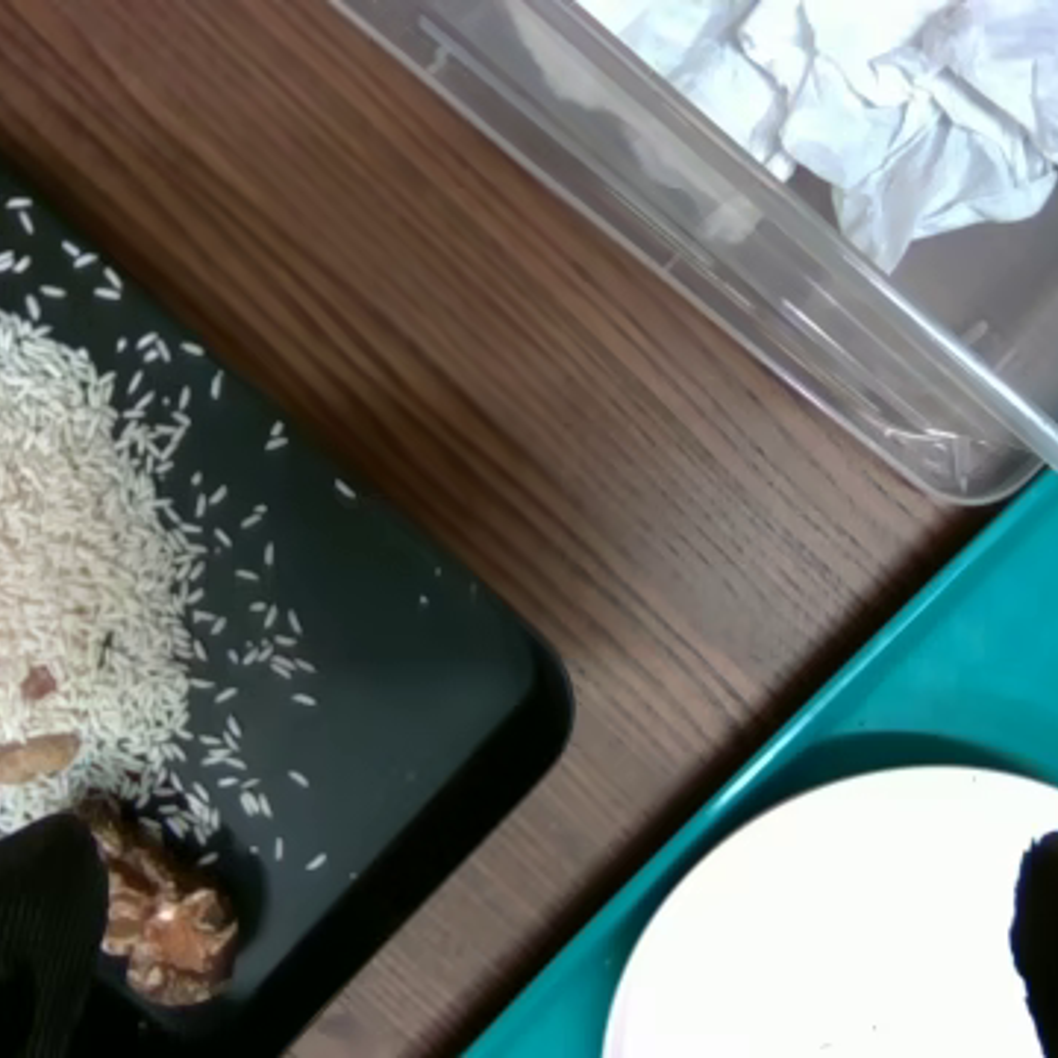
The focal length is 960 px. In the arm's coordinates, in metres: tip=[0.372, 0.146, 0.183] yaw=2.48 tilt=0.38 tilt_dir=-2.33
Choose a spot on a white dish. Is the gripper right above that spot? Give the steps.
White dish: at (827, 941)
Where the gripper would land: (536, 595)
Error right in the picture ≈ 0.090 m
Error up in the picture ≈ -0.106 m
Picture right, in the arm's axes = (cos(yaw), sin(yaw)) = (cos(2.48), sin(2.48)) = (-0.789, 0.614)
Picture up, in the arm's axes = (-sin(yaw), cos(yaw)) = (-0.614, -0.789)
Move = error right × picture right + error up × picture up = 0.090 × (-0.789, 0.614) + (-0.106) × (-0.614, -0.789) = (-0.006, 0.139) m
Goal = tip + move = (0.372, 0.146) + (-0.006, 0.139) = (0.366, 0.285) m
Length of the move = √((-0.006)² + 0.139²) = 0.139 m
Lined up (within 0.02 m)? 0.139 ≥ 0.02, so no
